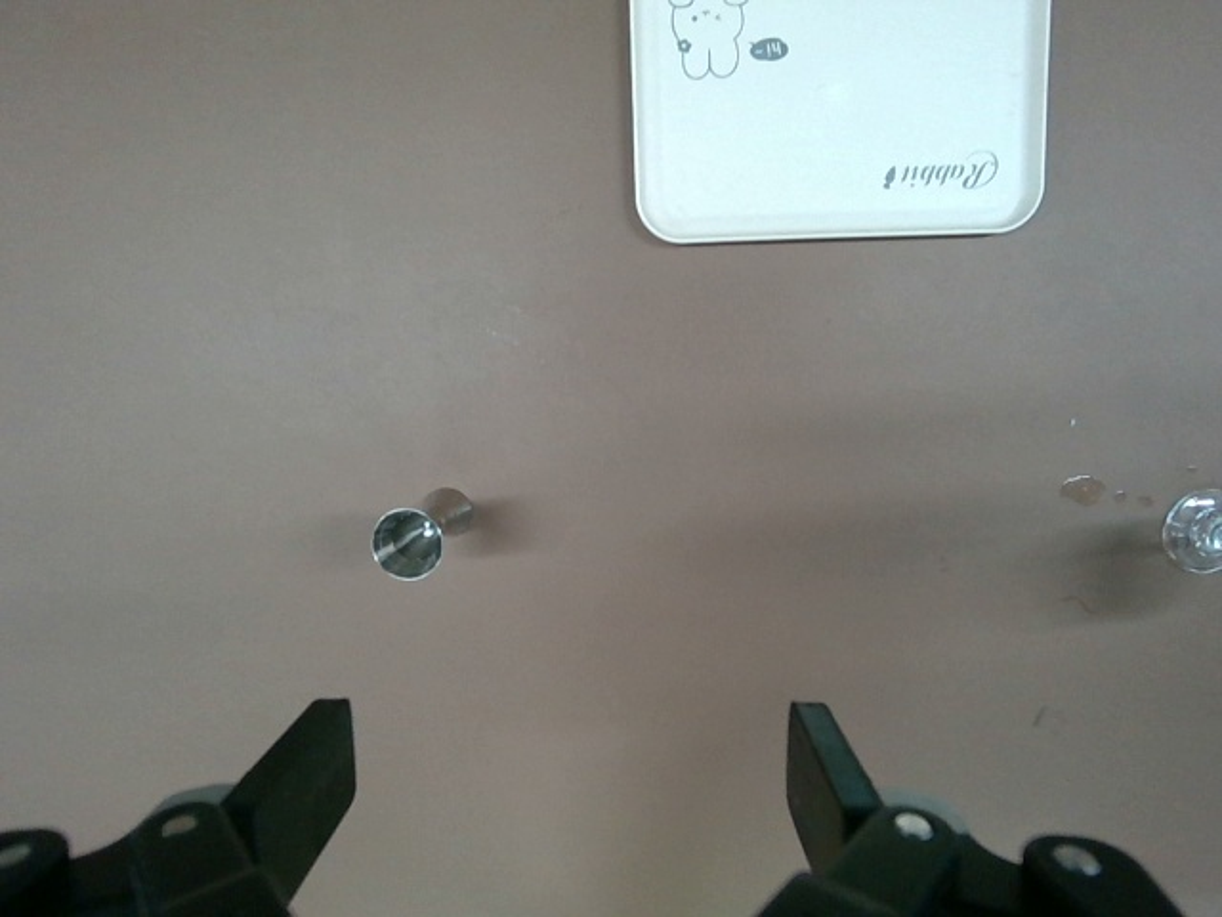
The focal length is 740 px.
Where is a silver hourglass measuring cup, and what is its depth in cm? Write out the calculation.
Pixel: (409, 535)
Opposite edges: (401, 509), (442, 551)
Apparent span = √((442 - 401)² + (551 - 509)²) = 59 px
Real span ≈ 3.9 cm
Depth = focal length × real span / apparent span = 740 × 3.9 / 59 = 48.9 cm
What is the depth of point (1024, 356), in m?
0.580
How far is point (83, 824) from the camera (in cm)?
63.2
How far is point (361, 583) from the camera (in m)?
0.605
